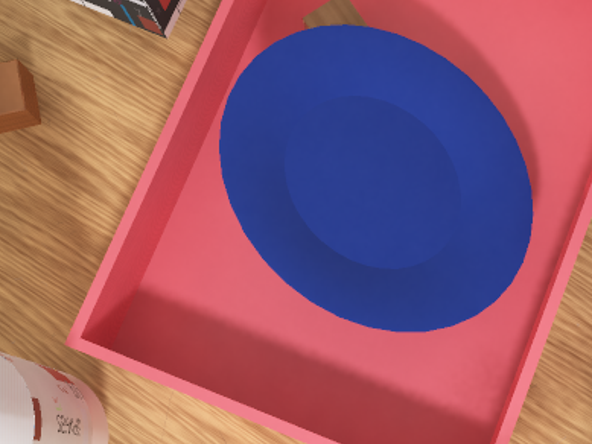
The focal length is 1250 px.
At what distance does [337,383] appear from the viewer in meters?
0.795

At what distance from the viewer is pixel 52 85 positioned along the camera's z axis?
2.816 ft

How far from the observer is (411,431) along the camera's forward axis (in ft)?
2.573

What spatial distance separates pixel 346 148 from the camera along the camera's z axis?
747 millimetres

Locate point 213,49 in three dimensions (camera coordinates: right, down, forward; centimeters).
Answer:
(-5.1, -10.7, 77.7)

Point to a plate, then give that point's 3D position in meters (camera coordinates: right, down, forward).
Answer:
(376, 178), at (0.048, -0.026, 0.745)

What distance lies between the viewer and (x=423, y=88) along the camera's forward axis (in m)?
0.778

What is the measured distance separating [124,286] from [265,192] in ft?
0.440

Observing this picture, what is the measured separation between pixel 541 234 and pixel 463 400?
11.8 cm

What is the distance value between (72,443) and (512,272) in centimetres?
27.1

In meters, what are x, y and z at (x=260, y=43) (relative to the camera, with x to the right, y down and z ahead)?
(-0.024, -0.121, 0.847)

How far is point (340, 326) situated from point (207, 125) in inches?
6.27

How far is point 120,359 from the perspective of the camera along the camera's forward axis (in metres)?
0.739

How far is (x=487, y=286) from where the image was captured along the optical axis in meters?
0.728

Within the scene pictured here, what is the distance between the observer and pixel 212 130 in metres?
0.838
